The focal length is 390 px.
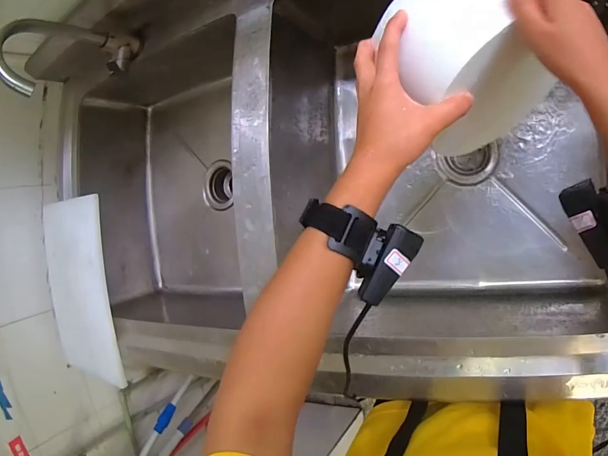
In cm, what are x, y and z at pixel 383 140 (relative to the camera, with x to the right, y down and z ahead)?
(5.9, -6.7, 29.3)

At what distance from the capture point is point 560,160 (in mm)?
552

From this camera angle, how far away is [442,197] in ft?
2.146

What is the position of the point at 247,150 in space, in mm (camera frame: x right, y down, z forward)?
(-84, -108, 552)

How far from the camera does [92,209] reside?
2.285 feet

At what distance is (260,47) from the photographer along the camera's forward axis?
21.19 inches

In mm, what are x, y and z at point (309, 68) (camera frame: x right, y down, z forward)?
(-5, -278, 655)

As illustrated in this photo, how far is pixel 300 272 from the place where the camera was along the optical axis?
0.278 meters

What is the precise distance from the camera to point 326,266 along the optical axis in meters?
0.280

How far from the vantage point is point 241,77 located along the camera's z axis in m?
0.551

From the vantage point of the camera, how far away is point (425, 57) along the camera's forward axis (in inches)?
11.15

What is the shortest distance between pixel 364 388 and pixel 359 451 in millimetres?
93

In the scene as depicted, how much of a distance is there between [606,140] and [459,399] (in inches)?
14.88

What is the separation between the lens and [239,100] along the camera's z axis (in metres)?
0.554
